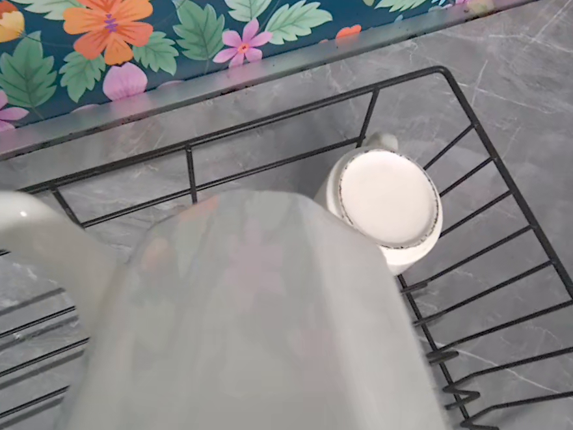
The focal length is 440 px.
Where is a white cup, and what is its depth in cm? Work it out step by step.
Location: (380, 191)
Endpoints: (343, 156), (433, 246)
Span in pixels = sqrt((433 - 343)**2 + (246 - 156)**2) = 127 px
True span ~ 8.1 cm
Depth = focal length * true span / span in pixels = 440 * 8.1 / 127 = 28.1 cm
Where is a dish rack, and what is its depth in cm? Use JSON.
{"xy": [479, 313], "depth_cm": 38.8}
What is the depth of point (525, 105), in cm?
48.0
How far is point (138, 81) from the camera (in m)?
0.414
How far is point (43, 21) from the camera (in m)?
0.326
